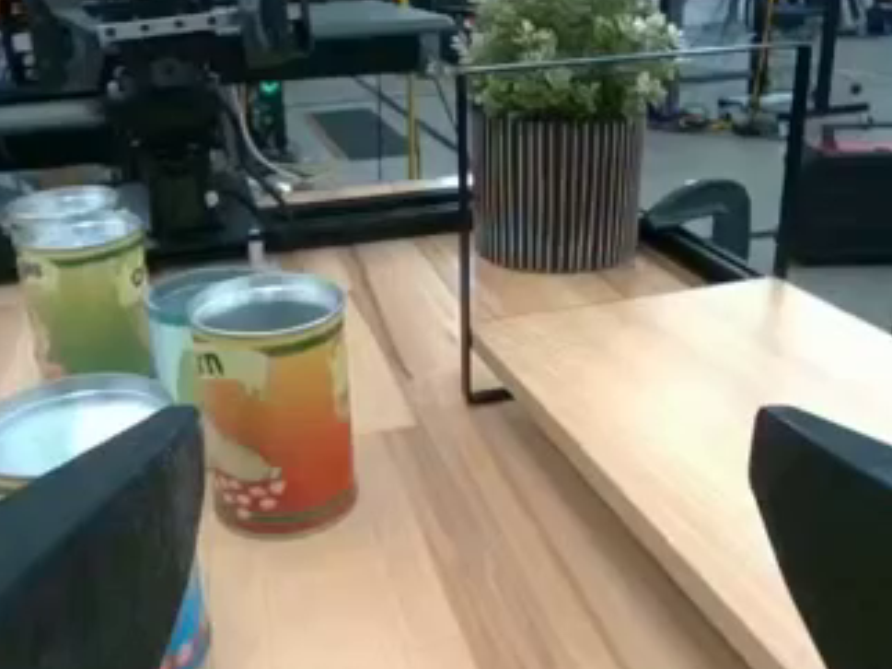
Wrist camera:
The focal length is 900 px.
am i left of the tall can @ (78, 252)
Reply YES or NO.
NO.
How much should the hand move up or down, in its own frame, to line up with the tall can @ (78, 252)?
Down 0.092 m.
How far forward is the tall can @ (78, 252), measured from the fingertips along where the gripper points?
Around 0.342 m.
